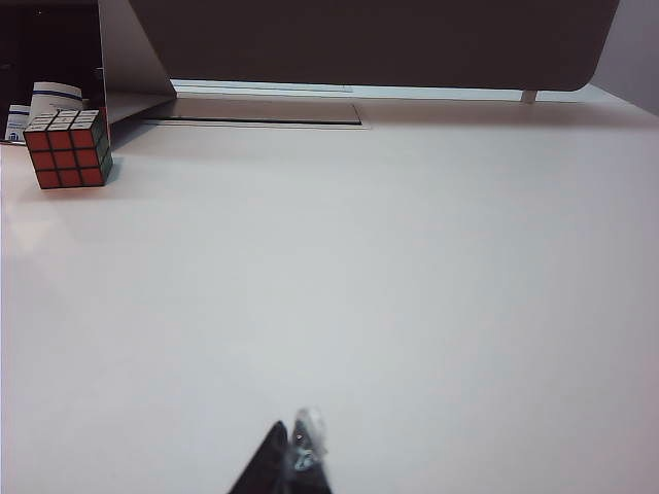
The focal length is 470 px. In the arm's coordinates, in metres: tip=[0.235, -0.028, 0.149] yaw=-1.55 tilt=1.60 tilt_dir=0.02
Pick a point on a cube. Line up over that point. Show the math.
Cube: at (67, 143)
Spot straight below the gripper: below the picture
Error right in the picture ≈ -0.243 m
Error up in the picture ≈ 0.355 m
Picture right, in the arm's axes = (cos(yaw), sin(yaw)) = (cos(-1.55), sin(-1.55)) = (0.021, -1.000)
Picture up, in the arm's axes = (-sin(yaw), cos(yaw)) = (1.000, 0.021)
Move = error right × picture right + error up × picture up = -0.243 × (0.021, -1.000) + 0.355 × (1.000, 0.021) = (0.350, 0.250) m
Goal = tip + move = (0.235, -0.028) + (0.350, 0.250) = (0.585, 0.222) m
Distance to move = √(0.350² + 0.250²) = 0.430 m
Lined up to begin with (within 0.02 m)? 0.430 ≥ 0.02, so no
